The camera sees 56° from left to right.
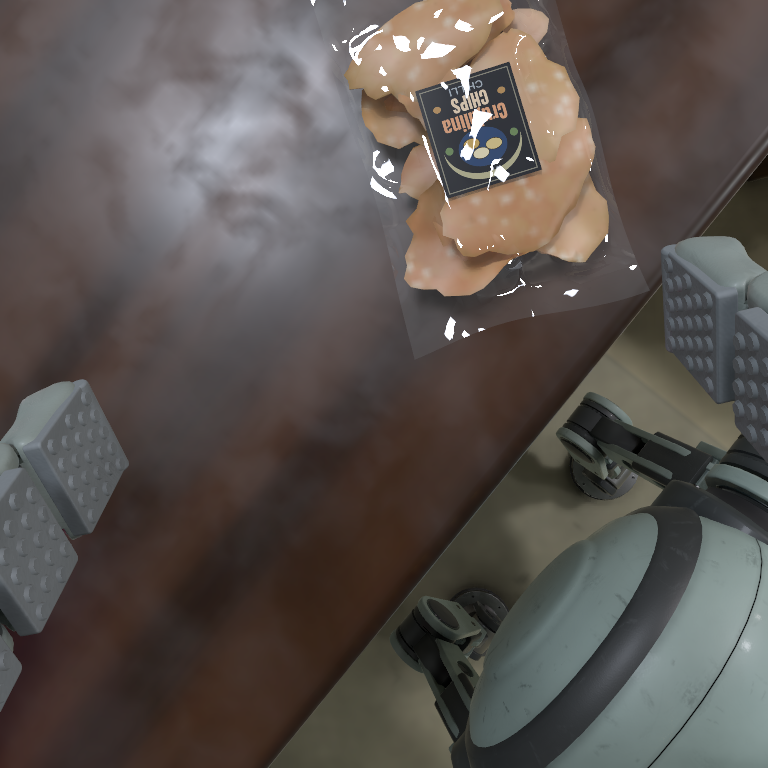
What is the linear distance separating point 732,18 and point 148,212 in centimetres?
22.5

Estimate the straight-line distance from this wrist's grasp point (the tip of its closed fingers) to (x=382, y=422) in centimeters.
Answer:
12.0

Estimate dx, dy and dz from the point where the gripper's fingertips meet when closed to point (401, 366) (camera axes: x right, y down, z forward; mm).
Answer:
(8, -2, 119)

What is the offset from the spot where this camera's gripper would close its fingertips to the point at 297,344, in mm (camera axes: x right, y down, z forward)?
(-30, -10, 121)

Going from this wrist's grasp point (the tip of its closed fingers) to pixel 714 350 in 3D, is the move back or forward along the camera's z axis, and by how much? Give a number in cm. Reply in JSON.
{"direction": "back", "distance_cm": 2.6}

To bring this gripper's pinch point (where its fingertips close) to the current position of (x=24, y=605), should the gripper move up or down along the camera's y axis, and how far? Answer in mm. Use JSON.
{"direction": "down", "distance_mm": 40}

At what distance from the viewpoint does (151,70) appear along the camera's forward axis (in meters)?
0.274

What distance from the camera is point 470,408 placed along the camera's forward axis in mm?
267

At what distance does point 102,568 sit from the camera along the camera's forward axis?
27.4cm

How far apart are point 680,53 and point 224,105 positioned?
0.168m

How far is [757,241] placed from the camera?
1004 millimetres

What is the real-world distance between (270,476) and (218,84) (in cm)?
14.8

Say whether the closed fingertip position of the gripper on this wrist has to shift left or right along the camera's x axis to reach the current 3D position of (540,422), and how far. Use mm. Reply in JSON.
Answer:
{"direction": "right", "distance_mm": 59}

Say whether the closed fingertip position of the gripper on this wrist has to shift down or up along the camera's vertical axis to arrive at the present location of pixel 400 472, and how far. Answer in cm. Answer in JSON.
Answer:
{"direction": "down", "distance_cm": 3.7}

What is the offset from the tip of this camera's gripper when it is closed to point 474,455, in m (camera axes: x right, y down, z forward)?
(0.035, 0.031, 0.117)

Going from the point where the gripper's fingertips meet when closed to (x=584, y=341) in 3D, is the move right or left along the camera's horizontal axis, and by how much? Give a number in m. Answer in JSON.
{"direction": "right", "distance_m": 0.075}

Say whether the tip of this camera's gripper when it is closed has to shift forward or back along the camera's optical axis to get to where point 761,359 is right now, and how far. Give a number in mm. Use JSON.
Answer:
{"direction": "back", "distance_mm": 43}

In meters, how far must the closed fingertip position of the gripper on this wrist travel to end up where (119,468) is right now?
0.059

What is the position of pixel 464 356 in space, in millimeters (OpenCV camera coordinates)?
(30, -10, 267)

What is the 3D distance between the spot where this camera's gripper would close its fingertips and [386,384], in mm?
119
